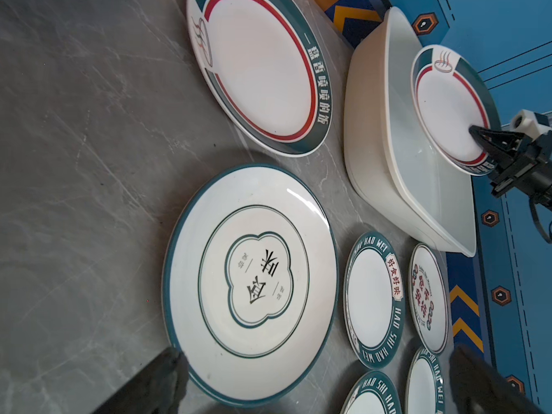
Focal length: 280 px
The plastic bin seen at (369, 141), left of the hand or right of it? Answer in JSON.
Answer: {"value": "right"}
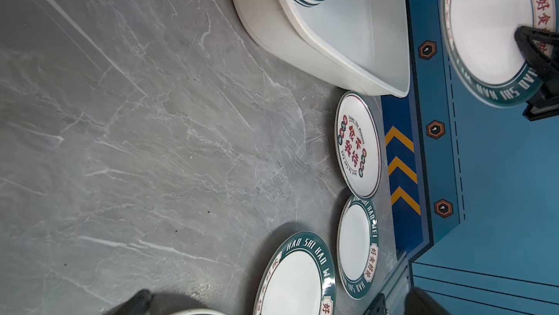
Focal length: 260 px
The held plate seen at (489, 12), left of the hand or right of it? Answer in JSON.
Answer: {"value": "right"}
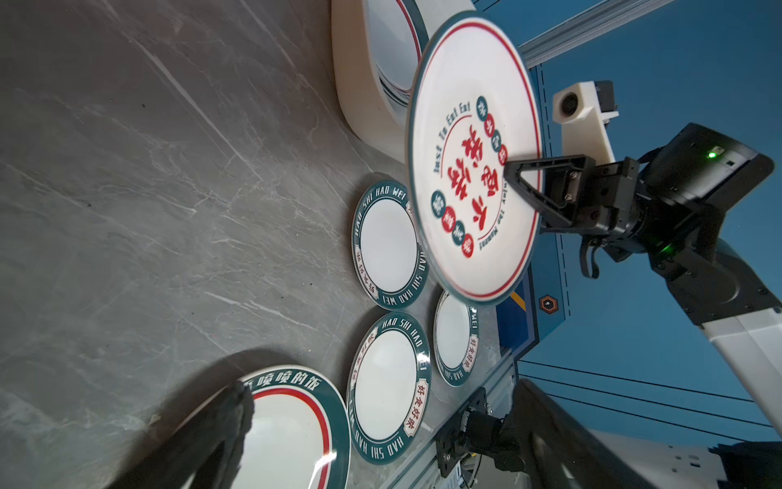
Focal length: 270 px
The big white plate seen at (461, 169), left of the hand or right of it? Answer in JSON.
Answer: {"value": "right"}
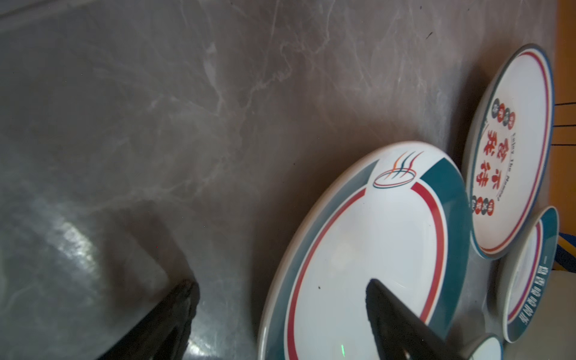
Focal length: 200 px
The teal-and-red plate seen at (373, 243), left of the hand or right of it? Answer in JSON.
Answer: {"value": "right"}
